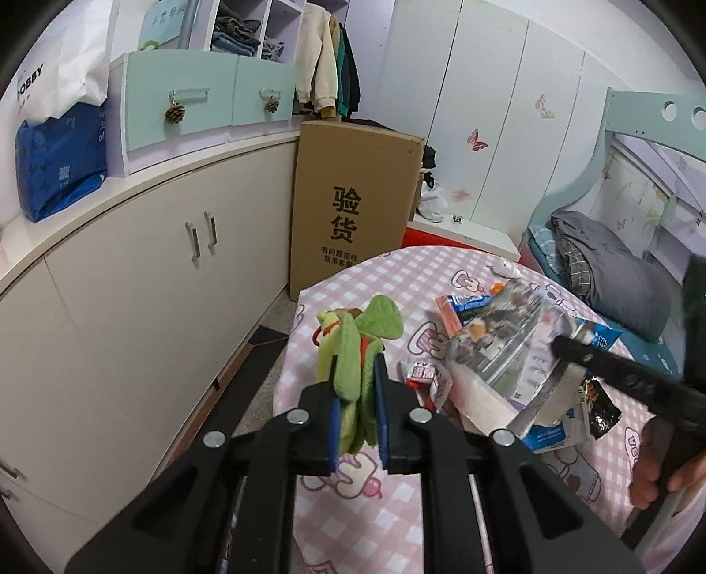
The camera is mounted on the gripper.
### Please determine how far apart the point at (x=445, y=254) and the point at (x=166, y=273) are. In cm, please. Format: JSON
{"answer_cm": 57.9}

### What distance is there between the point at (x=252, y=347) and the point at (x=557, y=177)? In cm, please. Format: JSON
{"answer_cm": 189.9}

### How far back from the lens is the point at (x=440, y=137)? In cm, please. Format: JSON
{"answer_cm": 129.5}

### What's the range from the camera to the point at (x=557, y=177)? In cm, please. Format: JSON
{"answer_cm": 118.8}

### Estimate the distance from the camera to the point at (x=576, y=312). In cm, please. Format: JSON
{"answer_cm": 35.5}

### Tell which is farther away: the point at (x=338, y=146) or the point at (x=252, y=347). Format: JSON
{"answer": "point at (x=252, y=347)"}

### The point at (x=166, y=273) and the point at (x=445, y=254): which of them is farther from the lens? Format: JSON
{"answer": "point at (x=166, y=273)"}

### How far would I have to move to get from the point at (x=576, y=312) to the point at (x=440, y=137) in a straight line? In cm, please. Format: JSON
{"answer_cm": 132.3}

